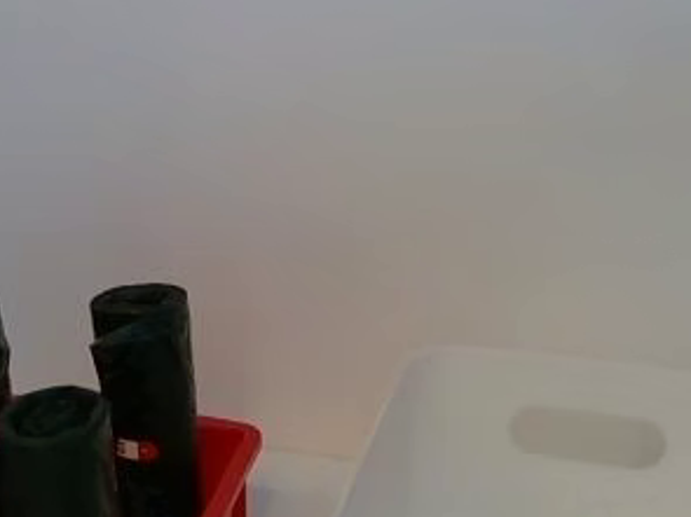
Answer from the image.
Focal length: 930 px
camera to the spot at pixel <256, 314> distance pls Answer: Its depth is about 0.589 m.
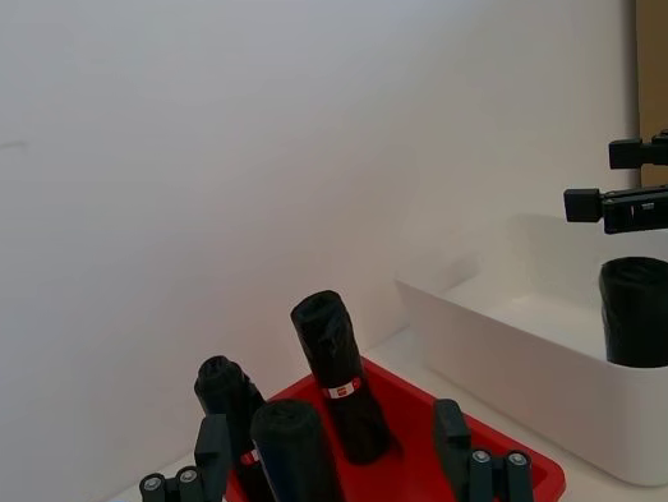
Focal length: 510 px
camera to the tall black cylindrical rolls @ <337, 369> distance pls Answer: Its depth is about 0.402 m.
